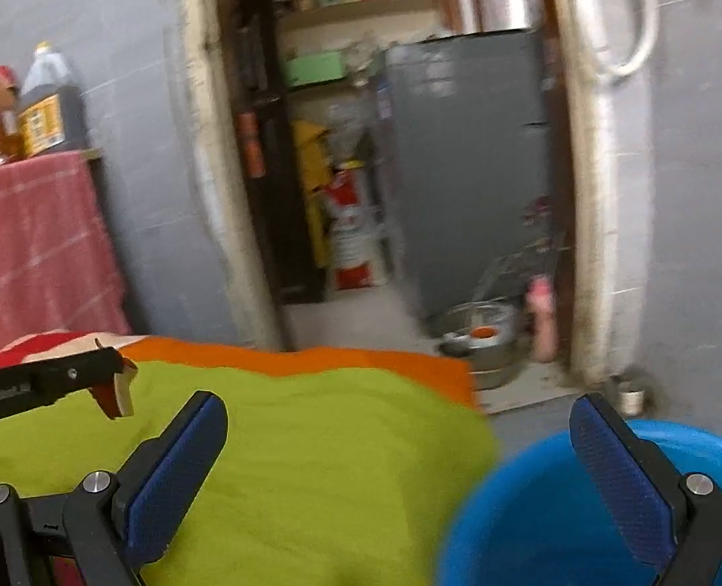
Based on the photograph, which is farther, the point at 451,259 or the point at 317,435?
the point at 451,259

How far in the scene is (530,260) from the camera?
1.07m

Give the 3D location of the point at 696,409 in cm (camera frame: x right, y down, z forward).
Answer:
(65.2, 24.1, 58.6)

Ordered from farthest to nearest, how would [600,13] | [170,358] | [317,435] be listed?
[600,13] → [170,358] → [317,435]

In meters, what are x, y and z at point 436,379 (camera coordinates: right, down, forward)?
(0.066, 0.077, 0.356)

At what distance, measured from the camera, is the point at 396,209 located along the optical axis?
3.962 feet

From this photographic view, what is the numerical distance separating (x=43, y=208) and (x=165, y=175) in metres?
0.25

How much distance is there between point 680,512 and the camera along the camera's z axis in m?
0.05

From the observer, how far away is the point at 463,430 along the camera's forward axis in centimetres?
29.4

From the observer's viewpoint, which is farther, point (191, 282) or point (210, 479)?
point (191, 282)

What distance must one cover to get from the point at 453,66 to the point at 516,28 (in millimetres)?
246

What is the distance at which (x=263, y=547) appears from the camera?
0.597ft

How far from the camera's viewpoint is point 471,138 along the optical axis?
1.01 meters

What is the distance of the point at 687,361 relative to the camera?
0.62 m

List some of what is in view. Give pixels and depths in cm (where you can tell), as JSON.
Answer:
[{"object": "pink checked cloth", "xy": [16, 238]}, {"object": "metal bowl", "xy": [478, 332], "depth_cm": 101.3}, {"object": "blue bin", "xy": [538, 506], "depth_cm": 27.4}, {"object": "open doorway", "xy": [371, 131]}]

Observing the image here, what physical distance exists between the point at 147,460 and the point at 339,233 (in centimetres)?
158.0

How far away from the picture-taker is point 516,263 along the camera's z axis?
1080 millimetres

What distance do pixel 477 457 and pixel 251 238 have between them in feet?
2.04
